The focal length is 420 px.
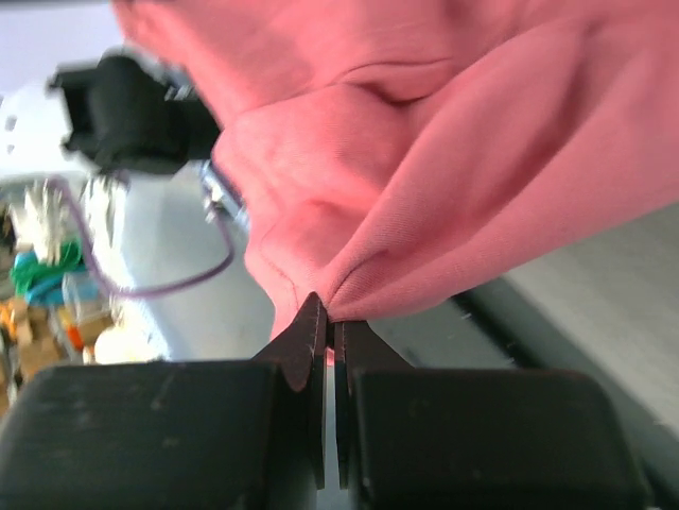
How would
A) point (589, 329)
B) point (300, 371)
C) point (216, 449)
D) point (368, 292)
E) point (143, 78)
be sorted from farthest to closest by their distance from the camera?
point (143, 78)
point (589, 329)
point (368, 292)
point (300, 371)
point (216, 449)

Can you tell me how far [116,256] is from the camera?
2.555 ft

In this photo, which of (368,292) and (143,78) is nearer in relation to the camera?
(368,292)

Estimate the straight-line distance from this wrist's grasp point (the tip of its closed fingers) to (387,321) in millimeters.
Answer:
182

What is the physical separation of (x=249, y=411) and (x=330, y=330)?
0.075m

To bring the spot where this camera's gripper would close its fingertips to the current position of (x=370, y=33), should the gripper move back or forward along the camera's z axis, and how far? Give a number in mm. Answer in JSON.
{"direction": "forward", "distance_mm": 35}

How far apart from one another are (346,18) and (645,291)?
0.631ft

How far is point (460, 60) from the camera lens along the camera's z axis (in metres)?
0.175

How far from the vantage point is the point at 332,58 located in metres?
0.191

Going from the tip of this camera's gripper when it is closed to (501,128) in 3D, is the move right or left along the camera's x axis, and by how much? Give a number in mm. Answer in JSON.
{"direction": "right", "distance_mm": 67}

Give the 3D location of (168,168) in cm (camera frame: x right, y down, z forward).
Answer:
(-14.8, -7.3, 35.3)

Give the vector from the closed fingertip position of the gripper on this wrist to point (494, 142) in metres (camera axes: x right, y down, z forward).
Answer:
(0.065, -0.063, 0.017)

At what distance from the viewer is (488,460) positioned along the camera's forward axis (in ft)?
0.097

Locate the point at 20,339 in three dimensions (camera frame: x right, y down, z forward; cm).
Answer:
(-255.8, 67.7, 328.1)

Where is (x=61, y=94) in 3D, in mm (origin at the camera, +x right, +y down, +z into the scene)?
(-211, -121, 309)

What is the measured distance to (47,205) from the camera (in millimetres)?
1079

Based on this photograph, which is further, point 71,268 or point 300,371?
point 71,268

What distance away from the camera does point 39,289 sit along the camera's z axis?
4.733ft

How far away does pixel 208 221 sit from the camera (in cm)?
49.9

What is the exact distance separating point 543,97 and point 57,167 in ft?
1.101

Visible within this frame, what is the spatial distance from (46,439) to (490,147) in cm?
16.9

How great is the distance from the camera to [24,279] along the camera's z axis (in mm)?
1406

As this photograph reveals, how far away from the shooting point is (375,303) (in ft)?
0.372

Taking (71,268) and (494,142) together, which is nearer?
(494,142)

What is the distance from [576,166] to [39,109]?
354mm

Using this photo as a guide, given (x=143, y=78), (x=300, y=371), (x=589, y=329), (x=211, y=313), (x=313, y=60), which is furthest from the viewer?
(x=211, y=313)

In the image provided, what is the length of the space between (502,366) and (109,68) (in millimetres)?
358
